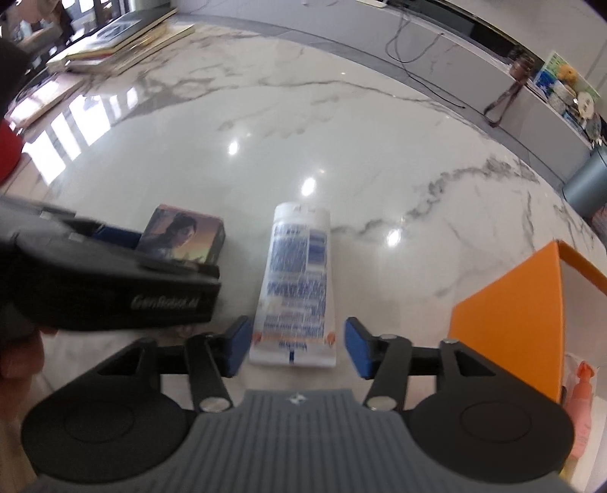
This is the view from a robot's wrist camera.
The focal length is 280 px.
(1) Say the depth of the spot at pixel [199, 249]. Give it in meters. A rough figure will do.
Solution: The camera depth at the spot at pixel [199, 249] is 0.19 m.
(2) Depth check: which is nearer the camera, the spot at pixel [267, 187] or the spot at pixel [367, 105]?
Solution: Looking at the spot at pixel [267, 187] and the spot at pixel [367, 105], what sits nearer the lens is the spot at pixel [267, 187].
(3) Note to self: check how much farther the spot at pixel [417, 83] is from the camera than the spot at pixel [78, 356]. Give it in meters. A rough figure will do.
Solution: Compared with the spot at pixel [78, 356], the spot at pixel [417, 83] is farther from the lens by 1.06 m.
